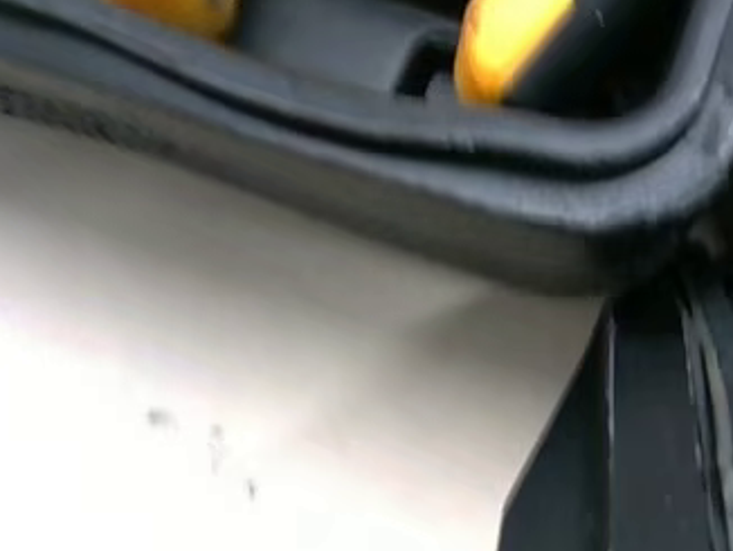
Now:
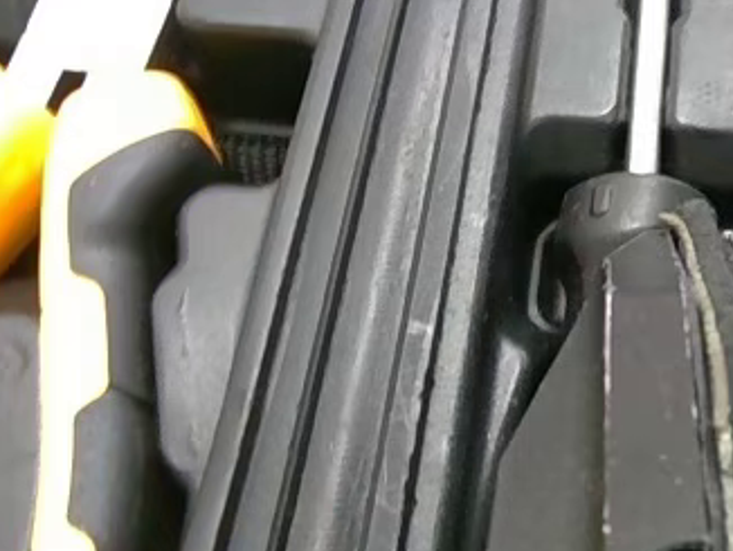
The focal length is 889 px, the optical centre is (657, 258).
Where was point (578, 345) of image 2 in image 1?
on the gripper
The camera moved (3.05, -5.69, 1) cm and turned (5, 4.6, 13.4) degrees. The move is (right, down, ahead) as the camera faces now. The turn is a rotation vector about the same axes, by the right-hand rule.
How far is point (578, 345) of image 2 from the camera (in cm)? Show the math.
Match in image 1: it moves with the camera, so can't triangulate
Depth ≈ 7.1 cm
